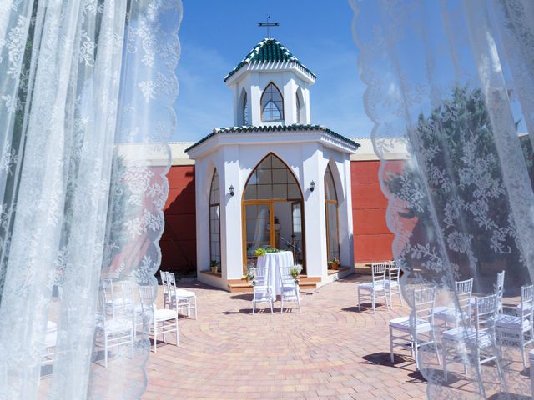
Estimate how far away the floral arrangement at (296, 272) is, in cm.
830.1
